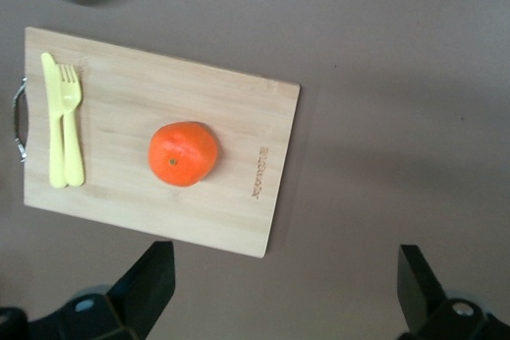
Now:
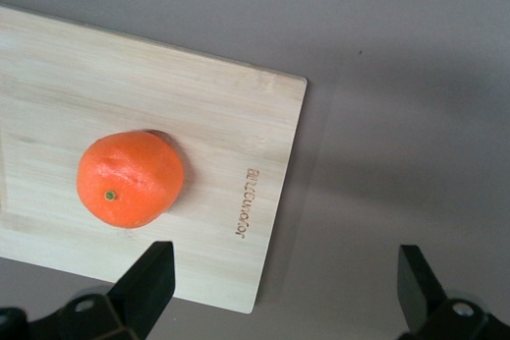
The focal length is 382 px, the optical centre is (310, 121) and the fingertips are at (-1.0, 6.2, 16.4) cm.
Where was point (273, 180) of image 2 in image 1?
[278, 155]
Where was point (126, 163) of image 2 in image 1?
[182, 141]
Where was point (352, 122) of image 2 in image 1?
[332, 114]
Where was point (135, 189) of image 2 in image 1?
[188, 158]
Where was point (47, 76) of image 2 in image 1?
[125, 86]
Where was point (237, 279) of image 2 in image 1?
[253, 230]
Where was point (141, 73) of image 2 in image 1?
[188, 82]
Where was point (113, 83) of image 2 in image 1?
[169, 90]
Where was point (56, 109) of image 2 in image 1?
[130, 109]
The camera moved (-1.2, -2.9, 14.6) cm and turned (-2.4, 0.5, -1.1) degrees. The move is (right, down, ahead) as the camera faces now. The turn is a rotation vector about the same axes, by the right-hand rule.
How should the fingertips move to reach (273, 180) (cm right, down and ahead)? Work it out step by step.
Same point in image 1: (278, 155)
Lens distortion: small
Without the rotation = (278, 155) rotated by (2.4, -0.5, 1.1) degrees = (274, 138)
Disparity in y = 138 − 180 = -42 px
Pixels from centre = 138 − 121 = 17 px
Depth = (focal length × move down − pixels from centre × move ahead) / disparity = (382 × (-2.9) − 17 × 14.6) / (-42) = (-1107.8 − 248.2) / (-42) = -1356 / (-42) = 32.3 cm
Right of the camera = (x − centre x) × depth / focal length = (273 − 310) × 32.3 / 382 = -3.1 cm
Down from the camera = (y − centre y) × depth / focal length = (180 − 121) × 32.3 / 382 = 5.0 cm
Offset = (right, down, depth) − fingertips = (-3.1, 5.0, 32.3) − (-1.0, 6.2, 16.4) = (-2.1, -1.2, 15.9) cm
Would closing now pinch that exact spot? no
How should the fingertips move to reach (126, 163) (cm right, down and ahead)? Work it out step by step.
Same point in image 1: (182, 141)
Lens distortion: small
Without the rotation = (182, 141) rotated by (2.4, -0.5, 1.1) degrees = (178, 123)
Disparity in x = 178 − 126 = 52 px
Pixels from centre = 178 − 310 = -132 px
Depth = (focal length × move right − pixels from centre × move ahead) / disparity = (382 × (-1.2) − (-132) × 14.6) / 52 = (-458.4 − (-1927.2)) / 52 = 1468.8 / 52 = 28.2 cm
Right of the camera ≈ -13.8 cm
Down from the camera ≈ 3.2 cm
Offset = (right, down, depth) − fingertips = (-13.8, 3.2, 28.2) − (-1.0, 6.2, 16.4) = (-12.8, -3.0, 11.8) cm
Would closing now pinch that exact spot? no
